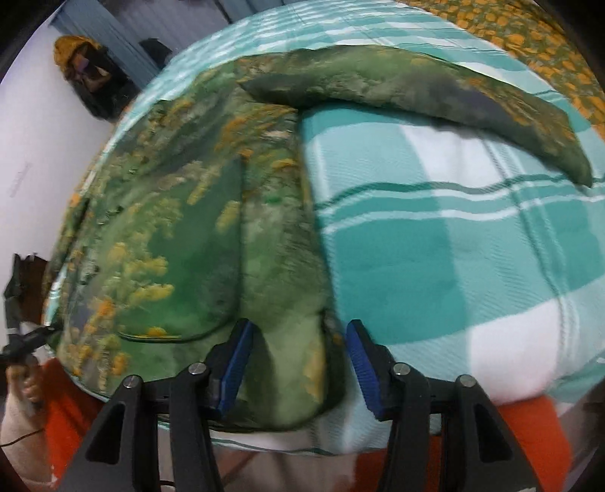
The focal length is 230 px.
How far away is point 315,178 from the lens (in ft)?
0.523

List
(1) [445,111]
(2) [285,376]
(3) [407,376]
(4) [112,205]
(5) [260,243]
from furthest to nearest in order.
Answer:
(4) [112,205]
(1) [445,111]
(5) [260,243]
(2) [285,376]
(3) [407,376]

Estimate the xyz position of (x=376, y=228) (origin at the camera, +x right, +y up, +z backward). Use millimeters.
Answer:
(46, 20, -135)

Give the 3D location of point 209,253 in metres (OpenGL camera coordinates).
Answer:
(-0.053, 0.005, -0.133)

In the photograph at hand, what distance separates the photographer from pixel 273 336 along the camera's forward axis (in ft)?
0.348

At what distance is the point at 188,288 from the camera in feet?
0.423

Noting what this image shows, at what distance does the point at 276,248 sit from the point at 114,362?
0.160 m

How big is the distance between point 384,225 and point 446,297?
57 mm

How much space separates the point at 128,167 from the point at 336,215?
1.295ft

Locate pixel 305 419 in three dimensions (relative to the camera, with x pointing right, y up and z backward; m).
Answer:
(0.003, -0.072, -0.089)

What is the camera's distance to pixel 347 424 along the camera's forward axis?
9.9 centimetres

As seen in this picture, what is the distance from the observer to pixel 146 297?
141 millimetres

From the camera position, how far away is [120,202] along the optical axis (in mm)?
244

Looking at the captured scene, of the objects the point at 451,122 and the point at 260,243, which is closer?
the point at 260,243

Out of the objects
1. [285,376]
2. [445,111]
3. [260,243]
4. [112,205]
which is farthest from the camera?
[112,205]

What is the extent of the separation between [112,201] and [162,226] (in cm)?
21.6

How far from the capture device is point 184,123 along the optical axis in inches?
10.69

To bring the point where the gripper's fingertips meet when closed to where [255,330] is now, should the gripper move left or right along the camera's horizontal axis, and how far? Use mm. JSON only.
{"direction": "left", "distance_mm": 22}

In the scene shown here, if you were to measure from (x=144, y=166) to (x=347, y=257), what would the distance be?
0.316m

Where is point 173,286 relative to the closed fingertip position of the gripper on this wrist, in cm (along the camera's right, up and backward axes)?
(-8.2, 2.0, -0.6)

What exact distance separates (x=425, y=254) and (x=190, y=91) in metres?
0.494

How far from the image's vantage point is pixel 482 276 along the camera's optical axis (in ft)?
0.350

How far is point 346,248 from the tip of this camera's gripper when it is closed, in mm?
52

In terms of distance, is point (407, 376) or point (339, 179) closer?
point (407, 376)

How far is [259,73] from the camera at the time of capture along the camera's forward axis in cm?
23.8

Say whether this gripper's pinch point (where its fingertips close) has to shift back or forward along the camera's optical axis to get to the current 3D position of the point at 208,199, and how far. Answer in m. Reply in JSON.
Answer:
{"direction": "forward", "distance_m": 0.028}

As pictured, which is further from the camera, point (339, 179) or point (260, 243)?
point (339, 179)
